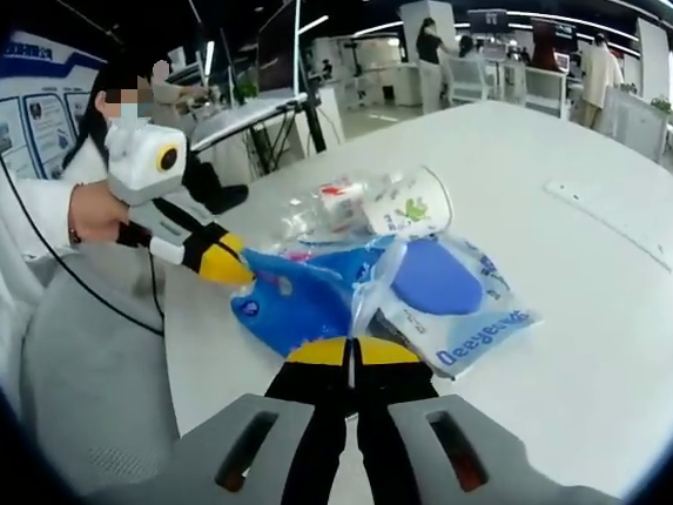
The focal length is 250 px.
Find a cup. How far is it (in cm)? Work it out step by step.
Location: (415, 208)
Opposite edges: (393, 183), (422, 236)
Size in the image = √((422 - 393)² + (236 - 183)²) = 60 px
Real size ≈ 6.0 cm
Depth = focal length × real size / size in the image = 250 × 6.0 / 60 = 25.0 cm
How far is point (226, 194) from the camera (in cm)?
46.4
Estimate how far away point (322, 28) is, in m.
4.163
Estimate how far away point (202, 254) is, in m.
0.181
